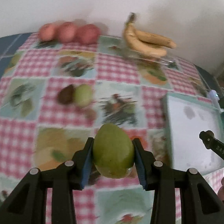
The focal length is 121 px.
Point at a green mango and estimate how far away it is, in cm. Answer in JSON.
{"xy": [113, 150], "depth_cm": 8.9}
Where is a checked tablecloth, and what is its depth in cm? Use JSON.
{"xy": [16, 143], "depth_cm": 18.7}
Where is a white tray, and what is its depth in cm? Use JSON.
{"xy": [192, 128], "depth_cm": 31.1}
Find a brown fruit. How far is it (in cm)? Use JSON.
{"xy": [66, 94], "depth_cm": 24.1}
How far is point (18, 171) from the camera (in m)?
0.164
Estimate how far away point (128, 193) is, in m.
0.199
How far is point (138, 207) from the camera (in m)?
0.186
